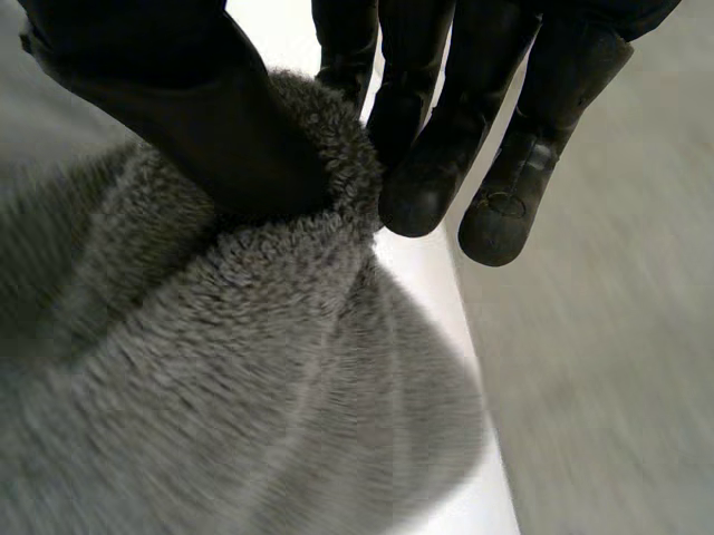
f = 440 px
the spot at (531,365) z-depth (cm) = 65.6
depth reading for the spot at (604,151) (cm) = 70.6
the spot at (638,368) distance from lens (cm) = 58.1
closest between the spot at (568,511) and the spot at (450,288) = spot at (568,511)
point-to-point distance the spot at (568,511)–the spot at (531,365) (cm) = 19.3
estimated depth of the spot at (581,290) (cm) = 65.3
the spot at (666,212) distance from lens (cm) = 62.6
